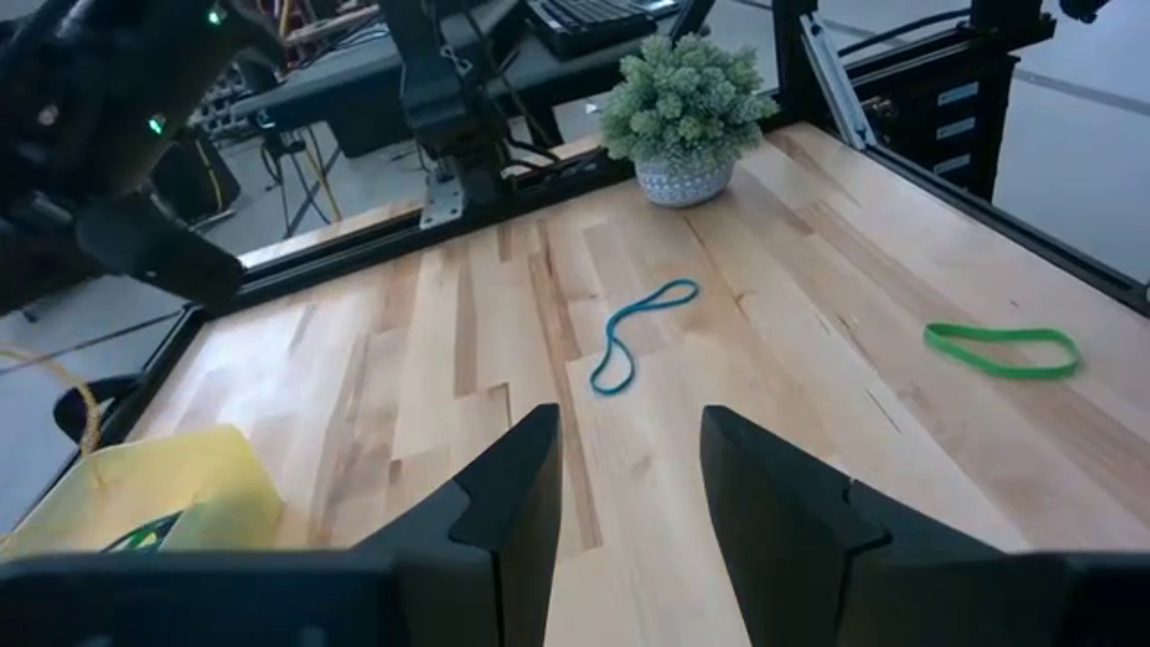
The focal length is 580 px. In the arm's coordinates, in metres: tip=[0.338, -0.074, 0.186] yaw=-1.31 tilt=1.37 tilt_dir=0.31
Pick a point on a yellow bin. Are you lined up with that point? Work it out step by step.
Yellow bin: at (150, 486)
Going straight down, the gripper lands: below the picture
Offset right in the picture ≈ -0.346 m
Offset up in the picture ≈ 0.193 m
Picture right, in the arm's axes = (cos(yaw), sin(yaw)) = (cos(-1.31), sin(-1.31)) = (0.258, -0.966)
Picture up, in the arm's axes = (-sin(yaw), cos(yaw)) = (0.966, 0.258)
Move = offset right · picture right + offset up · picture up = -0.346 · (0.258, -0.966) + 0.193 · (0.966, 0.258) = (0.097, 0.384) m
New position = tip + move = (0.338, -0.074) + (0.097, 0.384) = (0.435, 0.310) m
Length of the move = √(0.097² + 0.384²) = 0.396 m
Lined up (within 0.02 m)? 0.396 ≥ 0.02, so no
